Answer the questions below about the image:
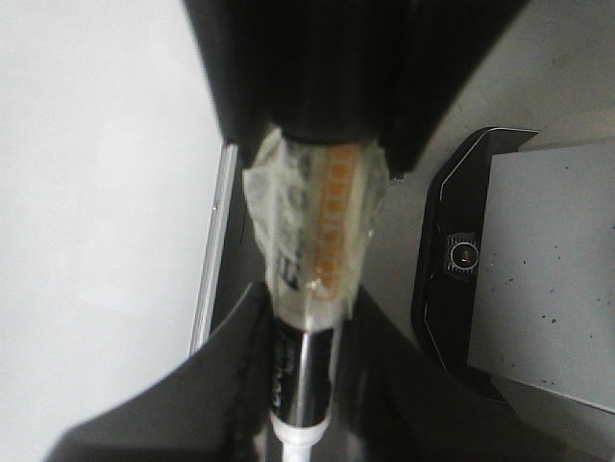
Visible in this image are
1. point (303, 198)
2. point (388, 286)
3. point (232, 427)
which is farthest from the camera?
point (388, 286)

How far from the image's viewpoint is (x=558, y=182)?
0.644 meters

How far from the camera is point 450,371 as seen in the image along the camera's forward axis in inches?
34.39

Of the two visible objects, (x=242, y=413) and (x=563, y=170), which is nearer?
(x=242, y=413)

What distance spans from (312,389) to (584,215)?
1.895 ft

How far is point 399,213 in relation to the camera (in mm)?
1054

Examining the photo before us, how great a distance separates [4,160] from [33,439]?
0.179 m

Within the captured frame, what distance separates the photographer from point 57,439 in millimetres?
318

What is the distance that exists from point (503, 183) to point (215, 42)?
31.41 inches

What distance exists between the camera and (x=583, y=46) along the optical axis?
40.65 inches

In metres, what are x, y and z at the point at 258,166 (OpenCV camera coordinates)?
(-0.009, -0.008, 0.090)

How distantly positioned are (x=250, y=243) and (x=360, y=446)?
1.023 m

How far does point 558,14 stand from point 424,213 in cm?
52.6

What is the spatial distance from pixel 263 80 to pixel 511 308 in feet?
2.367

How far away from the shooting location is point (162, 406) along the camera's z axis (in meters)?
0.066

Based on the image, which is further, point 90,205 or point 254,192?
point 90,205

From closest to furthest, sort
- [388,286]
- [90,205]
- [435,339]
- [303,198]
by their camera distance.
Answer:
[303,198] → [90,205] → [435,339] → [388,286]

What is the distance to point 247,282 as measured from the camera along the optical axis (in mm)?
1088

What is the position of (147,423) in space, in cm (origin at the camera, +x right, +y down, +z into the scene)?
(-2.0, 2.7, 6.0)

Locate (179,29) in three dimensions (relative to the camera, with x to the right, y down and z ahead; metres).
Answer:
(-0.101, -0.140, 0.370)

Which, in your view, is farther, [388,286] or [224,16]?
[388,286]

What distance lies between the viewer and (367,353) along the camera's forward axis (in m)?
0.088

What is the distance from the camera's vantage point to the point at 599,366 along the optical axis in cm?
51.6
